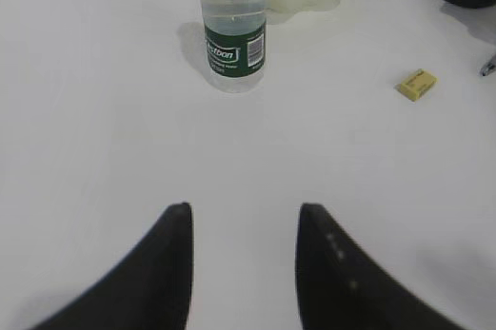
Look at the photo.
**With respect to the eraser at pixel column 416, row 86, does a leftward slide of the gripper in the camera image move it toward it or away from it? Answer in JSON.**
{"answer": "away from it"}

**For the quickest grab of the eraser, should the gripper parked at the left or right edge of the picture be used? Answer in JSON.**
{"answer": "right"}

